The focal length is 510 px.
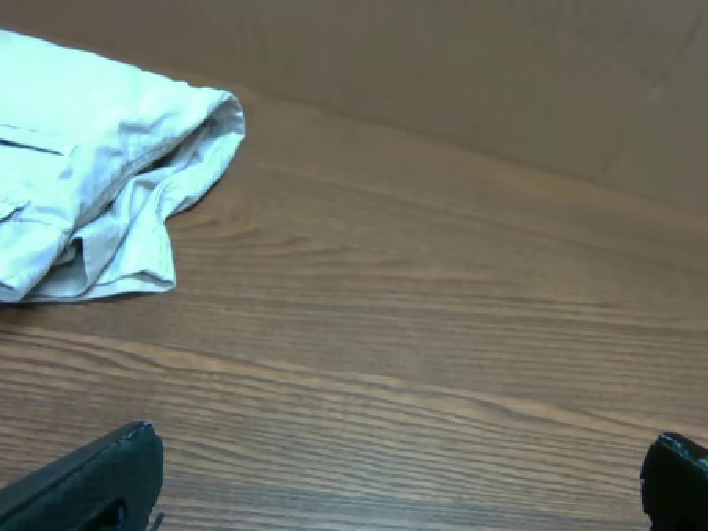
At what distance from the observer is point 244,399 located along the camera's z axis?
0.260m

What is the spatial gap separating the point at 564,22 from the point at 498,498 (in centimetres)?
47.3

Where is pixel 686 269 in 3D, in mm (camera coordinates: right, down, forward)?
(354, 4, 506)

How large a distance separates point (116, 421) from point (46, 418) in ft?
0.089

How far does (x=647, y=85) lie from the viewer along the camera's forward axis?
0.544 metres

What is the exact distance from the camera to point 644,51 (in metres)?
0.520

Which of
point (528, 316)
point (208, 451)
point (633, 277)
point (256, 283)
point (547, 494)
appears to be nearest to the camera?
point (208, 451)

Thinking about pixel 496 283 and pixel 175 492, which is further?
pixel 496 283

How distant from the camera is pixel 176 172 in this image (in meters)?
0.370

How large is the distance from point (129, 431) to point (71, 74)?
392mm

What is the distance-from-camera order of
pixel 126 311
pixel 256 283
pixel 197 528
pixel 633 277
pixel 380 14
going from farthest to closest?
pixel 380 14 → pixel 633 277 → pixel 256 283 → pixel 126 311 → pixel 197 528

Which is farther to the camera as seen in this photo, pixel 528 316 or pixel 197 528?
pixel 528 316

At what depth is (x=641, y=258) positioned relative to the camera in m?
0.498

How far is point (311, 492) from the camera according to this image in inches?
9.08

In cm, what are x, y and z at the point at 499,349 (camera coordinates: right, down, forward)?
(9.9, 5.7, 33.6)

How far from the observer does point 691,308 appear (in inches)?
17.49

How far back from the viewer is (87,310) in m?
0.280

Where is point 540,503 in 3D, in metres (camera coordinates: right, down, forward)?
(0.096, 0.123, 0.251)

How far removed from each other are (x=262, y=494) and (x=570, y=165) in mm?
540

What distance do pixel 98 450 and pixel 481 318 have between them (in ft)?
0.996

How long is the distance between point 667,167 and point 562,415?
461 mm

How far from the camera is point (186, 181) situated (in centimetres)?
36.5

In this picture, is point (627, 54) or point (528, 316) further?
point (627, 54)
